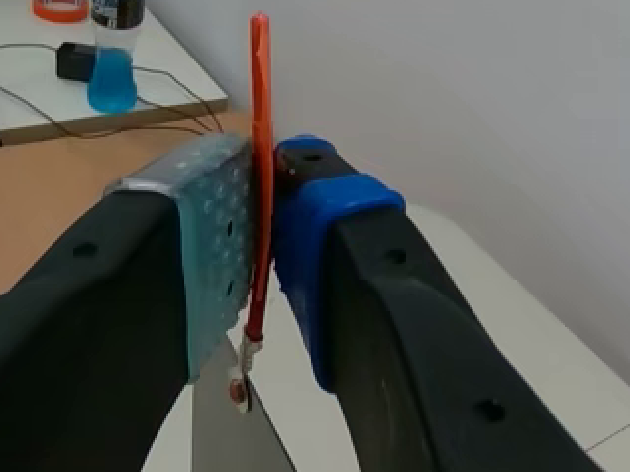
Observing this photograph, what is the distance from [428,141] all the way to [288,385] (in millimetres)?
424

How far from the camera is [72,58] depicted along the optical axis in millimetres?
1099

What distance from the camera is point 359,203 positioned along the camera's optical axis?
0.334 ft

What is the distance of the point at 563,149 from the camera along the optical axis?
72.3 cm

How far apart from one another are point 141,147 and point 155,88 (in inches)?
5.38

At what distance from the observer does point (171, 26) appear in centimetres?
130.6

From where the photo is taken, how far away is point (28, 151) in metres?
0.995

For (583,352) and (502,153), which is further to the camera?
(502,153)

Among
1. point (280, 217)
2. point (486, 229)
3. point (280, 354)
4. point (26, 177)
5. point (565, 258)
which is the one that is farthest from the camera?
point (26, 177)

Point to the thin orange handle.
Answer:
(262, 143)

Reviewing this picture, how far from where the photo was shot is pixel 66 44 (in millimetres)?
1114

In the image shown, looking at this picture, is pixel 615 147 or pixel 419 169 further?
pixel 419 169

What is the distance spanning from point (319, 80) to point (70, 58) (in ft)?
1.224

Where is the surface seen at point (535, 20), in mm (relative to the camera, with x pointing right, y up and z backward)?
(209, 203, -709)

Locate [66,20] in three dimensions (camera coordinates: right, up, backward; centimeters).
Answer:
(-40.7, 35.2, -124.8)

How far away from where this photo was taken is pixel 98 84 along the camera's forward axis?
1.068 meters

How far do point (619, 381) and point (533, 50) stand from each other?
0.315 m

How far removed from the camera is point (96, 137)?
3.430 feet
